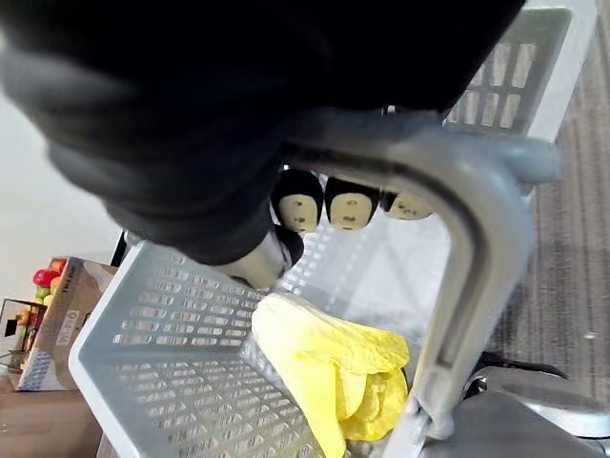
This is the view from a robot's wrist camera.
Given the point at 263,170 and the point at 345,257, return the one farther from the camera.
=> point at 345,257
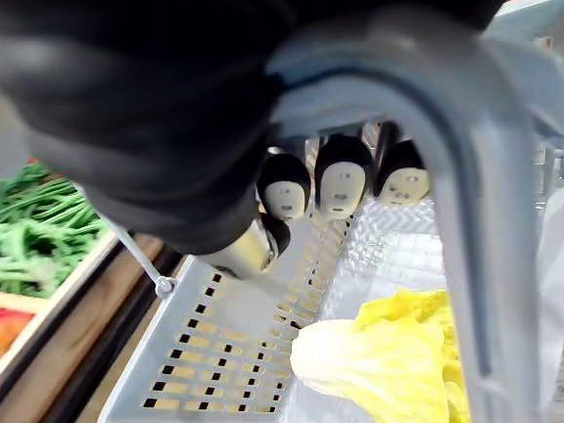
Given the point at 354,259 and the point at 234,290, return the one farther from the camera.
=> point at 354,259
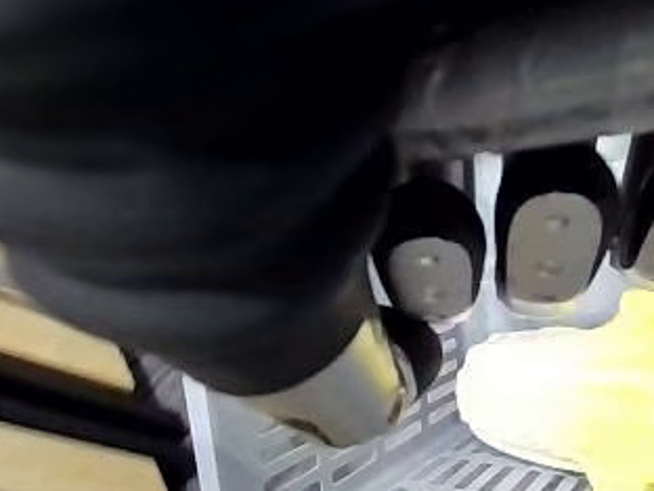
Given the point at 141,330 and the point at 101,28, return the one farther from the camera.
=> point at 141,330
